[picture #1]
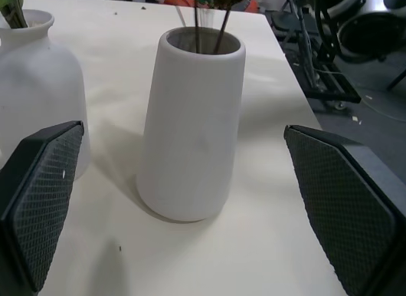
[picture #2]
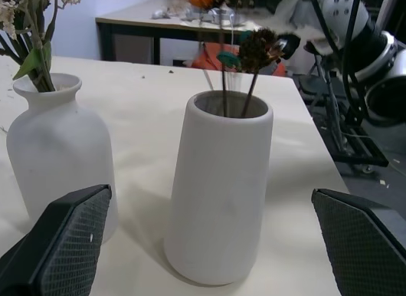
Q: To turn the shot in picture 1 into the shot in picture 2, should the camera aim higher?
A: Yes
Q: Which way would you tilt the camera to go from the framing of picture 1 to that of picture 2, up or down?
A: Up
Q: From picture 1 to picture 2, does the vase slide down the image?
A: Yes
